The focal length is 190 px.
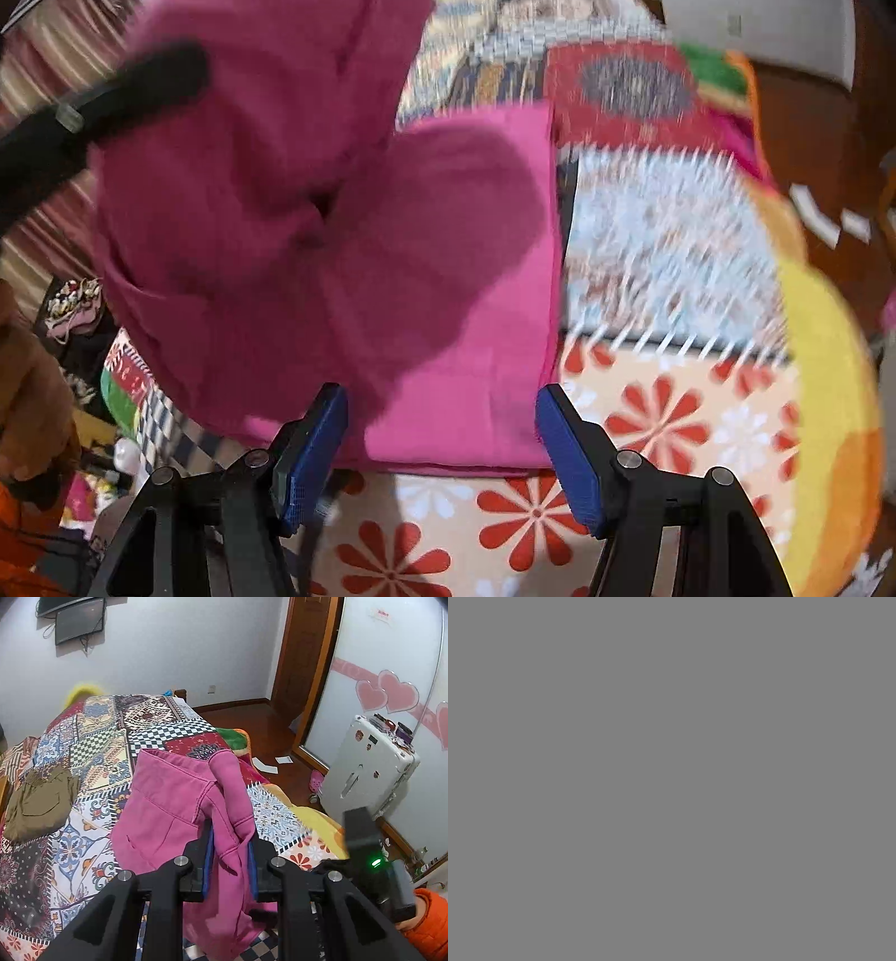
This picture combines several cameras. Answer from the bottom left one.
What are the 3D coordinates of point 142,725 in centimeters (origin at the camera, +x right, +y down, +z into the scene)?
(-25.3, -16.6, 52.3)

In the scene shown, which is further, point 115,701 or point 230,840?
point 115,701

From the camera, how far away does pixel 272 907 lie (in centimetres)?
15.0

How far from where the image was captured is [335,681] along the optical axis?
0.928m

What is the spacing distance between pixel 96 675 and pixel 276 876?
1.640 meters

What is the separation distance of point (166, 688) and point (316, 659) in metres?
1.505

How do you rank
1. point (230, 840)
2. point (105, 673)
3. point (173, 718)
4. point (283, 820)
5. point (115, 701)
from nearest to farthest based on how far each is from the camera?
1. point (230, 840)
2. point (283, 820)
3. point (173, 718)
4. point (115, 701)
5. point (105, 673)

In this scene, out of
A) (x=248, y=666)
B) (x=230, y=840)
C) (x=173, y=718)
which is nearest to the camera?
(x=230, y=840)

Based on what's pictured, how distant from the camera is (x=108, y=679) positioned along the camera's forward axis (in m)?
1.122

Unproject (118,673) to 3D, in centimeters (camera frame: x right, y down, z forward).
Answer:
(-85.5, -84.5, 113.9)

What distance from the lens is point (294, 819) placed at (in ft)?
1.053

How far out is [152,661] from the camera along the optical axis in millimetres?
1249

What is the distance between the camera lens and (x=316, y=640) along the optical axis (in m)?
1.308

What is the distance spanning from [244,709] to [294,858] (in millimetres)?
2023

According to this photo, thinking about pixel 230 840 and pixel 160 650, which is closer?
pixel 230 840

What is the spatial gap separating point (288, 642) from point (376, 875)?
2.286 m

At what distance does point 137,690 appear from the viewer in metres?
1.355

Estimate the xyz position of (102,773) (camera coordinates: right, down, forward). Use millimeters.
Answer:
(-260, -12, 340)

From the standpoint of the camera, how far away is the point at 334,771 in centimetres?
88.0

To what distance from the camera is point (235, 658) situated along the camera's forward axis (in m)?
1.655

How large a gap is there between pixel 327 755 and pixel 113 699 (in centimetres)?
136.2

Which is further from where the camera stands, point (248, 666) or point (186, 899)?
point (248, 666)

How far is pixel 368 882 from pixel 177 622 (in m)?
1.774
